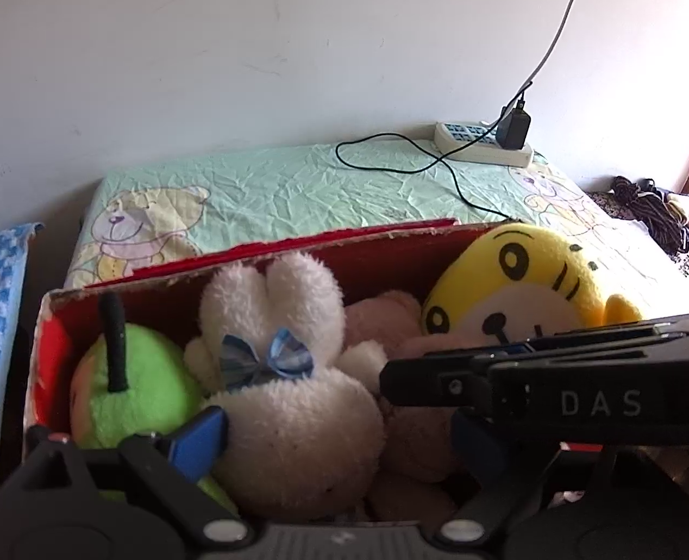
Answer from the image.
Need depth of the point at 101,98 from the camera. 44.9 centimetres
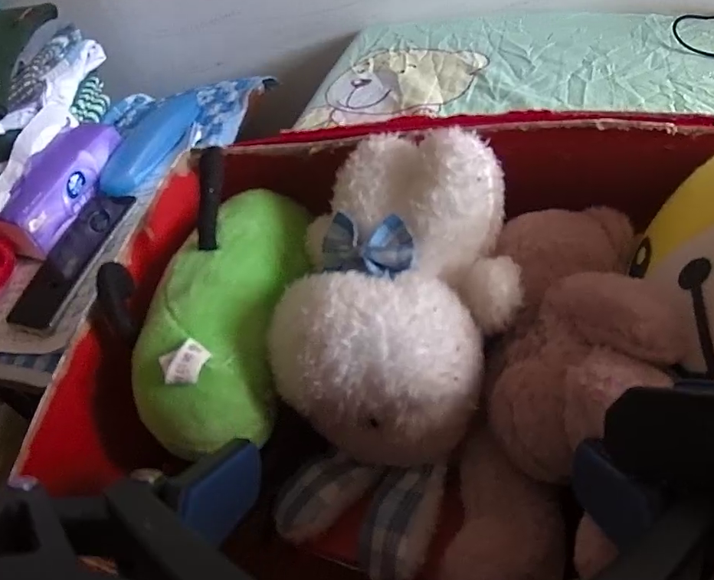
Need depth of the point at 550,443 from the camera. 15.8 centimetres
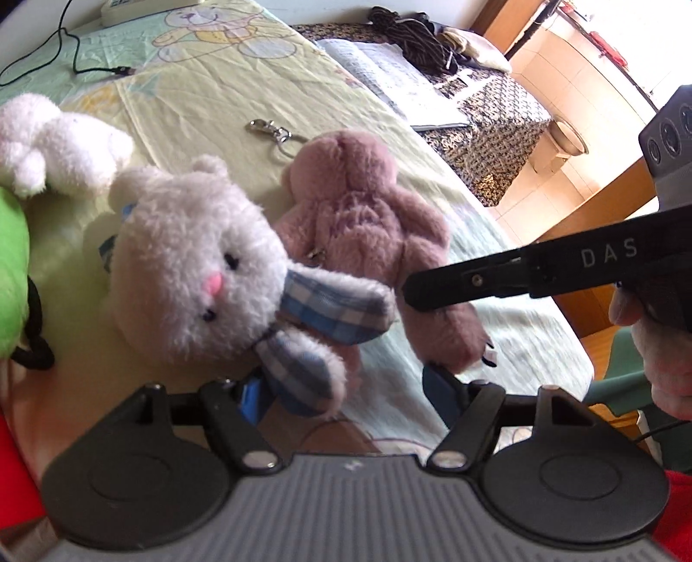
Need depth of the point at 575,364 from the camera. 23.0 centimetres
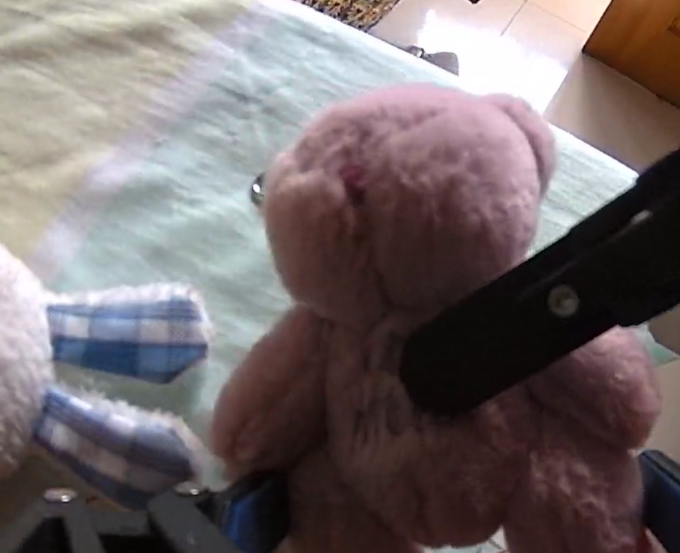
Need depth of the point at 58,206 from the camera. 19.9 centimetres
